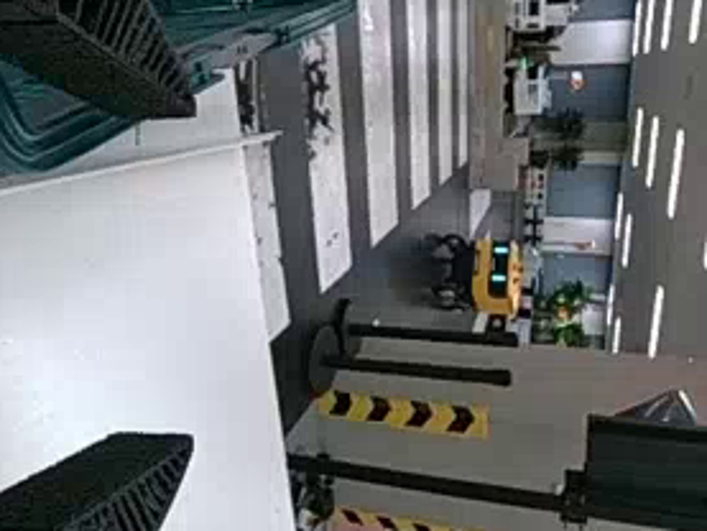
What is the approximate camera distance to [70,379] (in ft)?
1.22

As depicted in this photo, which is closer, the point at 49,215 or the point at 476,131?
the point at 49,215

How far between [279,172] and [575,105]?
12798mm

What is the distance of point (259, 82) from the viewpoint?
199.8 centimetres

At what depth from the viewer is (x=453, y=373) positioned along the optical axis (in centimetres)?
233.4

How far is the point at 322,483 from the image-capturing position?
8.508 feet

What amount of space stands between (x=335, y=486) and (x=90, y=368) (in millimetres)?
2565

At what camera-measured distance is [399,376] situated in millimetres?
2679

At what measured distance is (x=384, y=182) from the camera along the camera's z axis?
3403mm

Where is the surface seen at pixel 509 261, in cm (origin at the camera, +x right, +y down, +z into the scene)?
(137.3, -3.3, 477.2)

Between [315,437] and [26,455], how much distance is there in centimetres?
237.1

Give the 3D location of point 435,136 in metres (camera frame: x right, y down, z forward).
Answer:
(0.688, -1.074, 4.593)

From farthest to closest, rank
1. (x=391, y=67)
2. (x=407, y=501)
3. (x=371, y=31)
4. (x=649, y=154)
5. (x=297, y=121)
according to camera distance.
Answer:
(x=649, y=154) → (x=391, y=67) → (x=371, y=31) → (x=407, y=501) → (x=297, y=121)

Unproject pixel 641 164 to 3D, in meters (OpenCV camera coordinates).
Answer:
(5.644, -1.979, 10.387)

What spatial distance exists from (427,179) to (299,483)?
8.927ft

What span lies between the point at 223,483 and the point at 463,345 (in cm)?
273.3

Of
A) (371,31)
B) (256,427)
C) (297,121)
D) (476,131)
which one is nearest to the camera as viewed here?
(256,427)

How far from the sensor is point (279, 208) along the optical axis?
219.2 centimetres

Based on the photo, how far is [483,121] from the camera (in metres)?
6.47

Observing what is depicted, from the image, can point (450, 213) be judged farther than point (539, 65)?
No

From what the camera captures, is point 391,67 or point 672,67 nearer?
point 391,67

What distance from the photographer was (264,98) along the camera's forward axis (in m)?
2.04

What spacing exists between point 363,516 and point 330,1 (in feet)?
9.02
